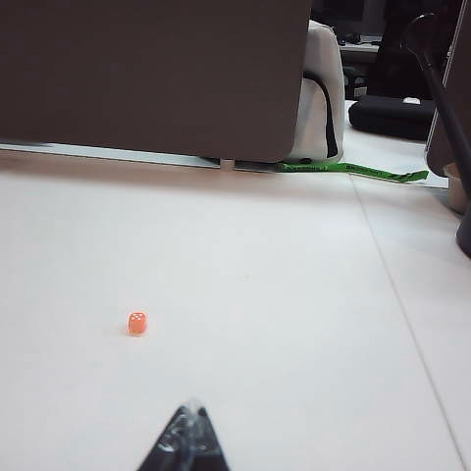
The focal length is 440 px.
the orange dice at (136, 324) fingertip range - 26.6 centimetres
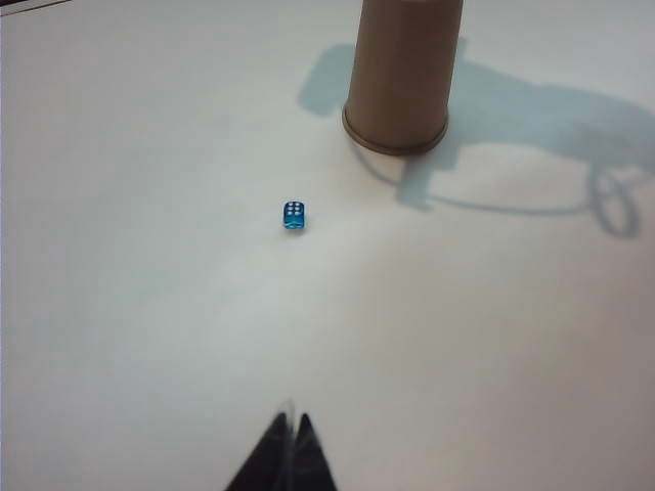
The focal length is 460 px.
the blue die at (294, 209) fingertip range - 17.8 centimetres
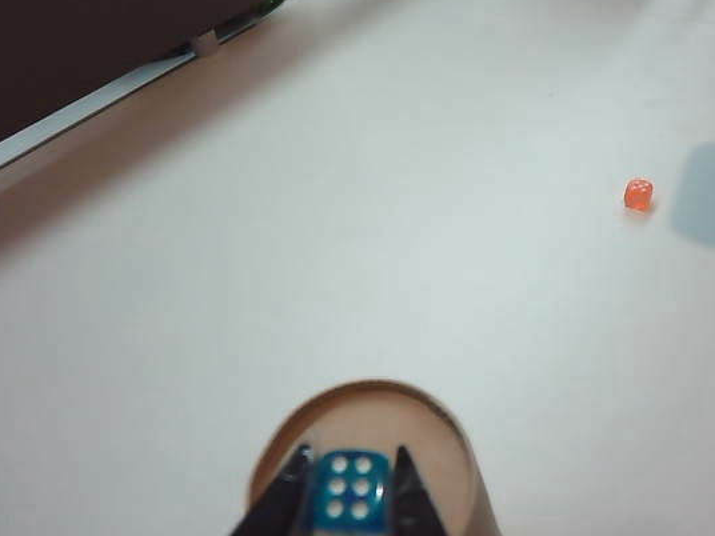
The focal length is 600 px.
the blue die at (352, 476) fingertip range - 0.3 centimetres
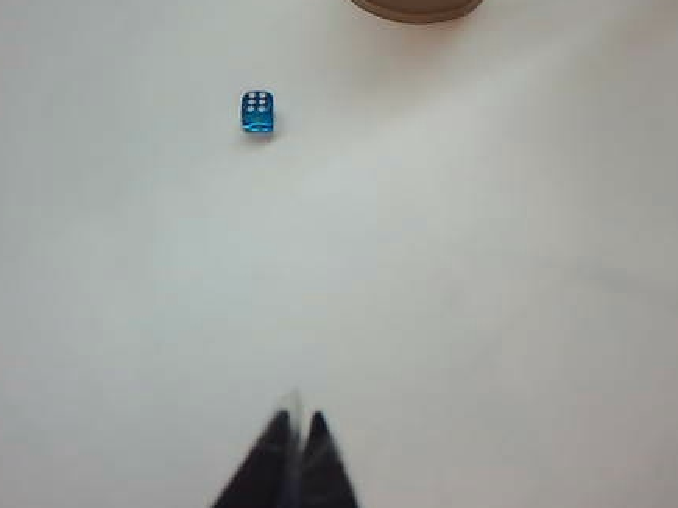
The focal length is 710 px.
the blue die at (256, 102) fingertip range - 18.0 centimetres
